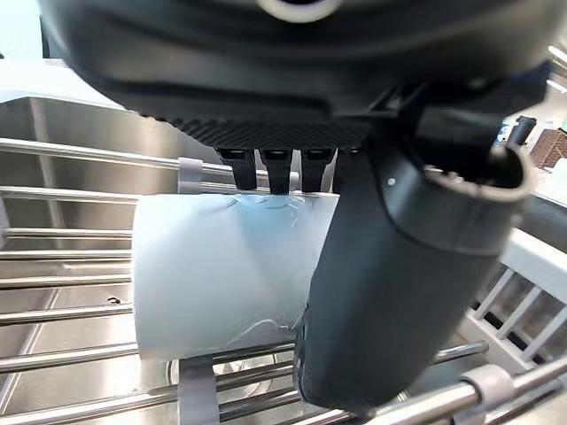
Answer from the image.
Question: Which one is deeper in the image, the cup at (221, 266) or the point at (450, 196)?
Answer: cup at (221, 266)

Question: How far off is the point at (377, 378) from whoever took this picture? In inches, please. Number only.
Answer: 2.5

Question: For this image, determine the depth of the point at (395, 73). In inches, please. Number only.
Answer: 1.7

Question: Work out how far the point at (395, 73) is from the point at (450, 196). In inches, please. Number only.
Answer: 0.9

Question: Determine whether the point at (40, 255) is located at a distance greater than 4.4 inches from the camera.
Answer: Yes.

